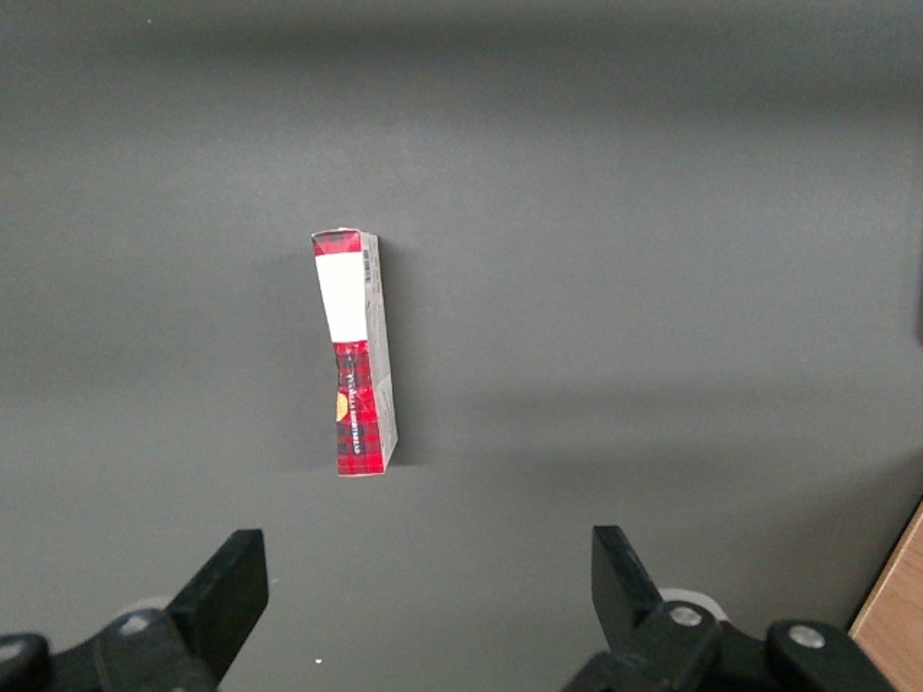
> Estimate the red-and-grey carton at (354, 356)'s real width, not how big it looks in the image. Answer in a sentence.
The width of the red-and-grey carton at (354, 356) is 50mm.
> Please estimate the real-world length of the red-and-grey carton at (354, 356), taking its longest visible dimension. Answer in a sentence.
End to end, the red-and-grey carton at (354, 356) spans about 213mm.
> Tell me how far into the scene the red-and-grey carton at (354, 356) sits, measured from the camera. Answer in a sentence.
Looking through the camera, the red-and-grey carton at (354, 356) is about 472mm away.
